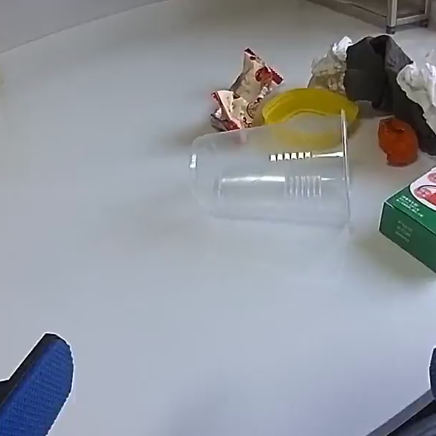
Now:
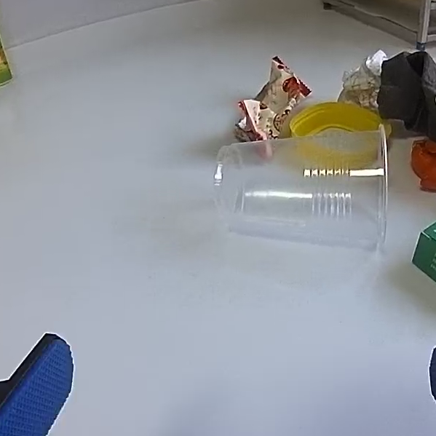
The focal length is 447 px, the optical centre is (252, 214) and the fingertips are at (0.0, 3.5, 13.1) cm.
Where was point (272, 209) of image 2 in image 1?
[247, 193]
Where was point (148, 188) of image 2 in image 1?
[131, 179]
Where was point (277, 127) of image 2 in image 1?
[250, 114]
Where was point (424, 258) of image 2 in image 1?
[389, 226]
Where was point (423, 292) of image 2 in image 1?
[391, 259]
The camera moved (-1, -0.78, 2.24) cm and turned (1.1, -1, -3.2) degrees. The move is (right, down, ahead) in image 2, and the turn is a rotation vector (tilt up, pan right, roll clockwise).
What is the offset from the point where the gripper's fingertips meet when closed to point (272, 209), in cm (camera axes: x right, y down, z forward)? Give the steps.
Match in image 1: (247, 193)
Lens distortion: small
Corrected for the turn = (247, 193) rotated by (-1.1, 1, 3.2) degrees = (256, 202)
Shift in x = 256 − 272 = -16 px
Pixels from centre = 256 − 252 = 4 px
Depth = (focal length × move right − pixels from centre × move ahead) ÷ shift = (447 × (-1) − 4 × 2.24) ÷ (-16) = (-447 − 8.96) ÷ (-16) = -455.96 ÷ (-16) = 28.5 cm
Right of the camera = (x − centre x) × depth ÷ focal length = (272 − 252) × 28.5 ÷ 447 = 1.3 cm
Down from the camera = (y − centre y) × depth ÷ focal length = (209 − 214) × 28.5 ÷ 447 = -0.3 cm
From the fingertips = (right, down, depth) − fingertips = (1.3, -0.3, 28.5) − (0.0, 3.5, 13.1) = (1.3, -3.8, 15.4) cm
If I closed now, would that point be between the fingertips? no
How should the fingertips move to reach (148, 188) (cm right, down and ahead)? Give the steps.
Match in image 1: (131, 179)
Lens distortion: small
Corrected for the turn = (131, 179) rotated by (-1.1, 1, 3.2) degrees = (141, 181)
Shift in x = 141 − 148 = -7 px, too small to triangulate
Estimated depth ≈ 31.3 cm
Right of the camera = (x − centre x) × depth ÷ focal length = (148 − 252) × 31.3 ÷ 447 = -7.3 cm
Down from the camera = (y − centre y) × depth ÷ focal length = (188 − 214) × 31.3 ÷ 447 = -1.8 cm
From the fingertips = (right, down, depth) − fingertips = (-7.3, -1.8, 31.3) − (0.0, 3.5, 13.1) = (-7.3, -5.3, 18.2) cm
If I closed now, would that point be between the fingertips? no
